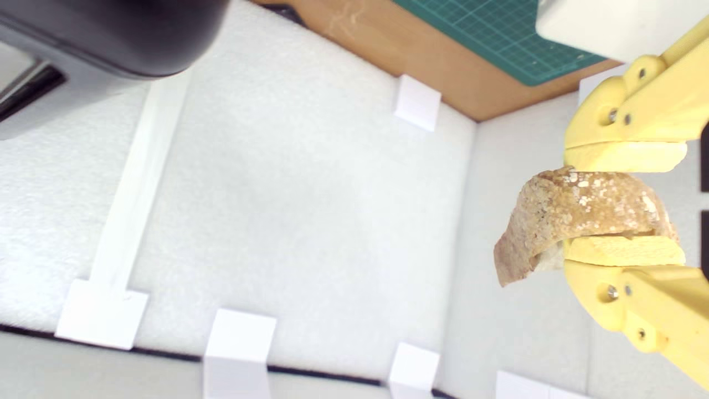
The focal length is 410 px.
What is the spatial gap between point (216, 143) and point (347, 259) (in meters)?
0.228

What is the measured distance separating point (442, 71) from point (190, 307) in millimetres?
456

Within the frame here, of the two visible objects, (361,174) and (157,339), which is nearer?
(157,339)

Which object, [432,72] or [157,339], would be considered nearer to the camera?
[157,339]

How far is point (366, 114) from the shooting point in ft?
1.949

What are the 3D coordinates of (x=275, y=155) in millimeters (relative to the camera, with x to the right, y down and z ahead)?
(-89, -66, 531)

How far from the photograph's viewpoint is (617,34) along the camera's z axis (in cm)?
34.3

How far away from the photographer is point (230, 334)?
0.503 meters

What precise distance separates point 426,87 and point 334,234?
0.269 metres

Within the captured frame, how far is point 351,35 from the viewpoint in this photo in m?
0.561

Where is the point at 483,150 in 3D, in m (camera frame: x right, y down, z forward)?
(0.223, -0.091, 0.671)

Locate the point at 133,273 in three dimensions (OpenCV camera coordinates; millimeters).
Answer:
(-231, 73, 460)

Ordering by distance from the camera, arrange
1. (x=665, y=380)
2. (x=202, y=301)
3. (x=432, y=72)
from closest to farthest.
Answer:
1. (x=665, y=380)
2. (x=202, y=301)
3. (x=432, y=72)

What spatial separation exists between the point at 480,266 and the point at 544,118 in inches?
8.98

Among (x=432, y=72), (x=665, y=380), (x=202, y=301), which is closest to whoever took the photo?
(x=665, y=380)

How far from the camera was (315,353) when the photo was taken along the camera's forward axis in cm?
55.0

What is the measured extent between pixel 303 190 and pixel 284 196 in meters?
0.028

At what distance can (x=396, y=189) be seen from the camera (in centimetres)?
61.1

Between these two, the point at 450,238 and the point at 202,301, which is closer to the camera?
the point at 202,301

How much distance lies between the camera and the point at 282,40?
54.5cm

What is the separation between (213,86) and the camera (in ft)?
1.652

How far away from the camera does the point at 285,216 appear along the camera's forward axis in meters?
0.534

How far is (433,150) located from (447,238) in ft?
0.453
